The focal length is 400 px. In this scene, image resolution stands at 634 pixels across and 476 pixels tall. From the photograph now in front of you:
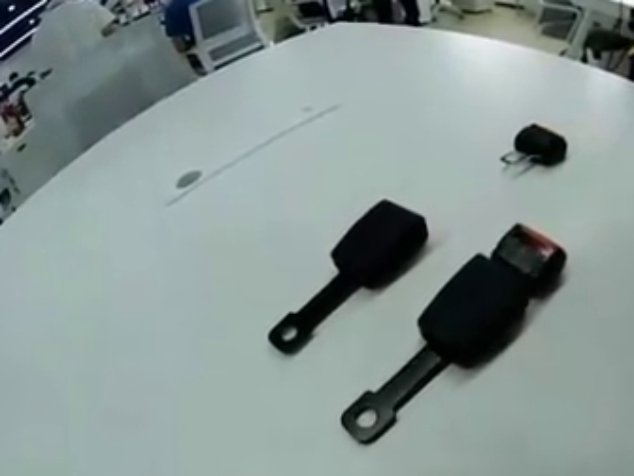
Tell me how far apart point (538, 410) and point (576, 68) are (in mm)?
635

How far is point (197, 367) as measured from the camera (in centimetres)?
31.7

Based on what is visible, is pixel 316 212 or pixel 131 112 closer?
pixel 316 212

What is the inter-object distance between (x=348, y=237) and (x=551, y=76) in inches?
19.65

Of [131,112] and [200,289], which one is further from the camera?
[131,112]

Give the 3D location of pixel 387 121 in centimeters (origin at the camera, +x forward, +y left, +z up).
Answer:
(52.1, -9.1, 15.9)

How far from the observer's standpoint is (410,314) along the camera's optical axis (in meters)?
0.296

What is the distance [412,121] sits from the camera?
0.509 m

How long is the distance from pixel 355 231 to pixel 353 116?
0.280 meters

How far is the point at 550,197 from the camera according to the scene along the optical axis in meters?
0.347

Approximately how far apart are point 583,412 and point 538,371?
45 mm

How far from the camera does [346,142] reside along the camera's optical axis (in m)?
0.505

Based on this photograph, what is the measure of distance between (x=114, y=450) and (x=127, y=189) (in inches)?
17.42

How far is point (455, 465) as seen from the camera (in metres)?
0.205

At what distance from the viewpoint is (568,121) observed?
439 mm

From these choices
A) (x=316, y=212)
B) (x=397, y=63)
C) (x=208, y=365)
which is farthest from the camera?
(x=397, y=63)

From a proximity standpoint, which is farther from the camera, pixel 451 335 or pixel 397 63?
pixel 397 63

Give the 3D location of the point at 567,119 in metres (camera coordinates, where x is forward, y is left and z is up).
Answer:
(0.444, -0.323, 0.173)

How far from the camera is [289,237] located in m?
0.400

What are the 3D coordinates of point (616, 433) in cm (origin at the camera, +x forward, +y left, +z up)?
(18.1, -19.2, -11.9)

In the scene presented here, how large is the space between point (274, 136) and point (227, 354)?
35.3cm

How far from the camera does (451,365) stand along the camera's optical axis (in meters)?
0.256

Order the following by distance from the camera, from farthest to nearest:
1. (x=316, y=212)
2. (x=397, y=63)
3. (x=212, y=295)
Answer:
1. (x=397, y=63)
2. (x=316, y=212)
3. (x=212, y=295)
